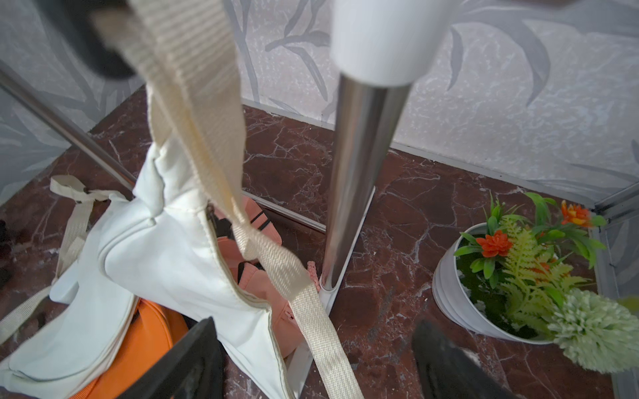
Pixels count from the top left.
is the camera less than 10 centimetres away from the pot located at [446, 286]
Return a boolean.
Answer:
False
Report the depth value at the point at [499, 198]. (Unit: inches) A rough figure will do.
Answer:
It's about 18 inches away.
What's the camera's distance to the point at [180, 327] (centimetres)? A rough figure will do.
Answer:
I'd say 31 centimetres.
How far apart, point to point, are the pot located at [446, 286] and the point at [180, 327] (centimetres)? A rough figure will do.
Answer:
Best guess: 37 centimetres.
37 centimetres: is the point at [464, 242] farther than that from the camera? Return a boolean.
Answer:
False
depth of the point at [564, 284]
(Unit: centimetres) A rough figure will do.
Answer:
About 21 centimetres.
